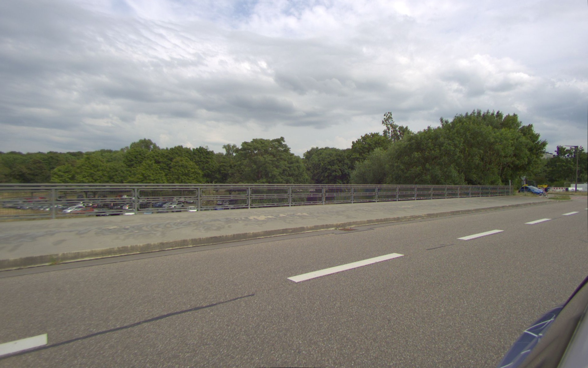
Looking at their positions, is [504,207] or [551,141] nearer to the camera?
[504,207]

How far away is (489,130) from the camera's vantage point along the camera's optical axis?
1106 inches

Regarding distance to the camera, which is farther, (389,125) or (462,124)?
(389,125)

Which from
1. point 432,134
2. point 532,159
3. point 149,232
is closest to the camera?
point 149,232

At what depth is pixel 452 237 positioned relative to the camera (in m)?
8.43

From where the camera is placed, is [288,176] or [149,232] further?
[288,176]

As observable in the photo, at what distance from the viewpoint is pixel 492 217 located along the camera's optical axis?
1354 centimetres

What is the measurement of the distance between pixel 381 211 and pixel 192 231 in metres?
8.68

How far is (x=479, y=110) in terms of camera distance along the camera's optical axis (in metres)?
37.4

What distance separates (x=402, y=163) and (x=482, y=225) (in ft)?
64.4

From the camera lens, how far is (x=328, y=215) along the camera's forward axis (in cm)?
1176

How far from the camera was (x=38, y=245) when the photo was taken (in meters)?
6.09

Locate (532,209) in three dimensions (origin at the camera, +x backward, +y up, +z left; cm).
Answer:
(-1764, -162, -1408)

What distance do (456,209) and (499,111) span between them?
30028 mm

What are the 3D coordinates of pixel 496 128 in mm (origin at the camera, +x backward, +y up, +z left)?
(-34147, 5646, -23162)

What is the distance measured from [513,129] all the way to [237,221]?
1275 inches

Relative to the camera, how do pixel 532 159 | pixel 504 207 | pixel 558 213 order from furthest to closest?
1. pixel 532 159
2. pixel 504 207
3. pixel 558 213

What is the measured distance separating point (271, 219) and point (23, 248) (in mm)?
6413

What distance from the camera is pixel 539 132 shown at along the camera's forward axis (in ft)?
108

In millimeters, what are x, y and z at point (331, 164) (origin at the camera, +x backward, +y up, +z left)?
(-78364, 3987, -10691)

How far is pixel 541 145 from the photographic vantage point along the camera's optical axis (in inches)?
1312

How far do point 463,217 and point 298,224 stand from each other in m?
8.14

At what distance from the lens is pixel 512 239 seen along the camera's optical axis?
809 centimetres
